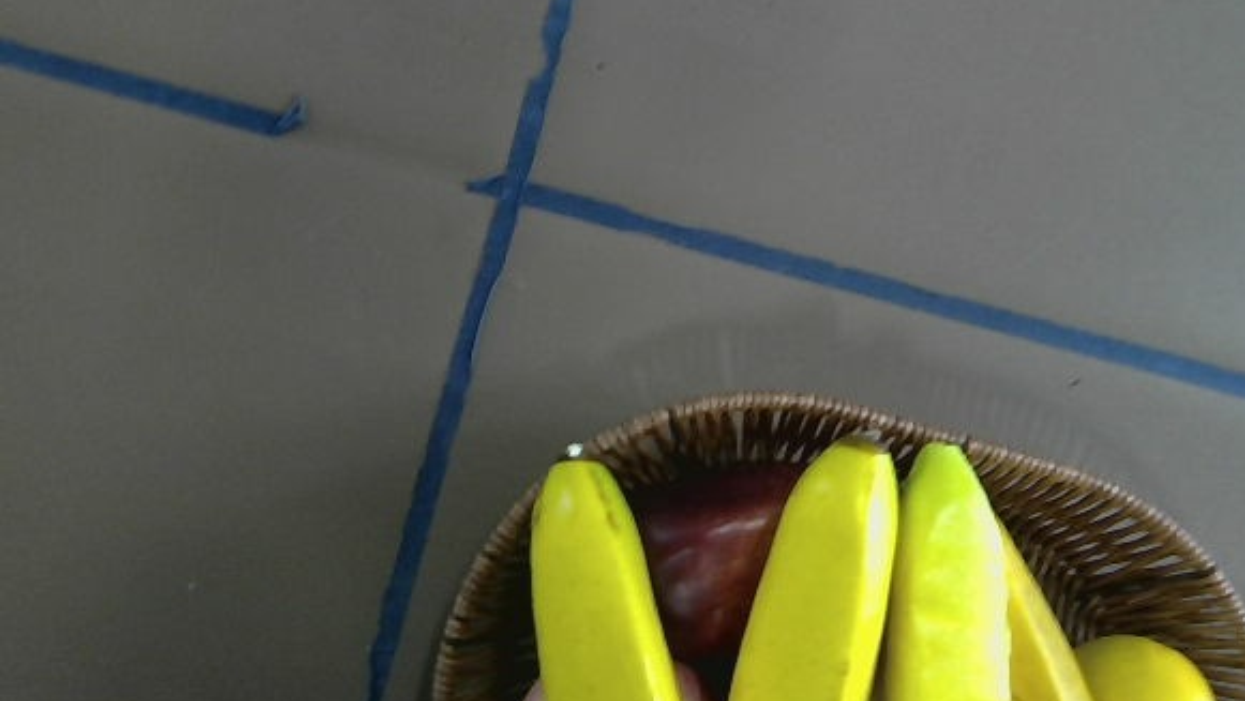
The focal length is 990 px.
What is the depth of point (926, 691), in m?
0.299
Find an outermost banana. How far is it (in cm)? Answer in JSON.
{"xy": [811, 639], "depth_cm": 30.0}
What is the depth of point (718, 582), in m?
0.335
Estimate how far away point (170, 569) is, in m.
0.384
